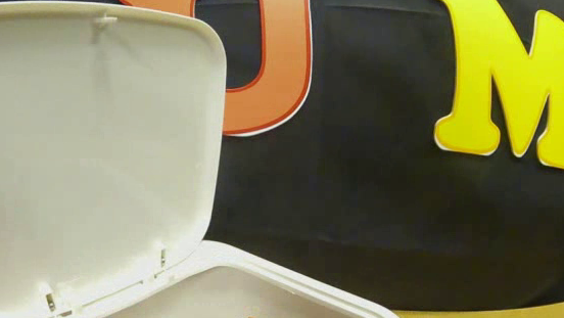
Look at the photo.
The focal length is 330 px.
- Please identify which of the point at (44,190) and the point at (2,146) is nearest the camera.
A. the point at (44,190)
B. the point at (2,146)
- B
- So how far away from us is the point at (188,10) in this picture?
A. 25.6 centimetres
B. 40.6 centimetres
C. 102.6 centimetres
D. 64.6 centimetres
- B
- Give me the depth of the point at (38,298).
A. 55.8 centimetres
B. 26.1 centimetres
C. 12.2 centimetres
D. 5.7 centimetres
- C
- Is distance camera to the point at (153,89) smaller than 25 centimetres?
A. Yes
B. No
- A
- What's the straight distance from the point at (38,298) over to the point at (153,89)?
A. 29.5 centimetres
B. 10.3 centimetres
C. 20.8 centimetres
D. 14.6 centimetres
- D
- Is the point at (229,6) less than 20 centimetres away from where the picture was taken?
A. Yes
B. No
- B
